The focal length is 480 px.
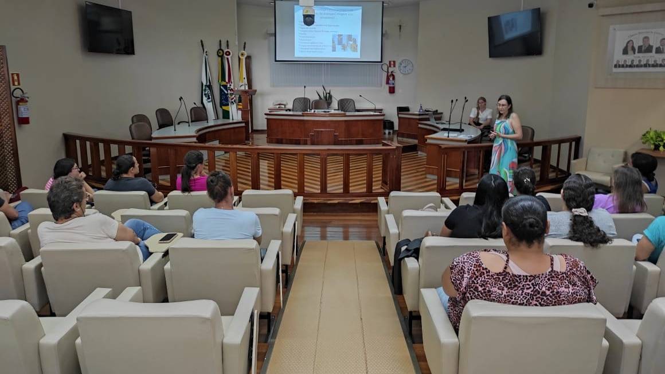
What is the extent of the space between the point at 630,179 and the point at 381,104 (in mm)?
10574

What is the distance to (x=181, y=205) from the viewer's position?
4.08 meters

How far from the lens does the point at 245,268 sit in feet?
8.69

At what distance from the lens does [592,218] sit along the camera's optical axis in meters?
2.99

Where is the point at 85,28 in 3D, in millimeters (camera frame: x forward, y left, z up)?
(8109, 4140, 2653)

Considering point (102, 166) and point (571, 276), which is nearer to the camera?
point (571, 276)

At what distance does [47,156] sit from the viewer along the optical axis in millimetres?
6891

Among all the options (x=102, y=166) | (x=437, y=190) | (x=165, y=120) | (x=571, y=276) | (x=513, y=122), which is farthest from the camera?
(x=165, y=120)

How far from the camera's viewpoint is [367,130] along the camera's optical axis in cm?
1068

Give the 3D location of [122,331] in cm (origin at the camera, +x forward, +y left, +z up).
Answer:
(185, 80, -55)

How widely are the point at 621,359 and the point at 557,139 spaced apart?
224 inches

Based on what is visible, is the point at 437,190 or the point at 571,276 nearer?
the point at 571,276

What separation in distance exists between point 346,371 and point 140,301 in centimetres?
116

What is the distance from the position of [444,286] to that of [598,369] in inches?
27.5

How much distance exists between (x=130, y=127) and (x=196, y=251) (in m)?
6.15

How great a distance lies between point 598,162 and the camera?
698cm

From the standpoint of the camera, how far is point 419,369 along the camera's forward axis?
268 cm

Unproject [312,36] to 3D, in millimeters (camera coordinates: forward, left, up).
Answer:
(12250, 500, 3805)

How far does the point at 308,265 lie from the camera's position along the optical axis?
4297mm

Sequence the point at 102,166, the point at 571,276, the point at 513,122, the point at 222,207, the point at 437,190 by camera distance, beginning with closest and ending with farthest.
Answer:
the point at 571,276 → the point at 222,207 → the point at 513,122 → the point at 437,190 → the point at 102,166

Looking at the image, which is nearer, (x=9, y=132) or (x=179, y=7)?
(x=9, y=132)

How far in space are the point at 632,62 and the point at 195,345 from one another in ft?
24.0

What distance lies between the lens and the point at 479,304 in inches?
74.6
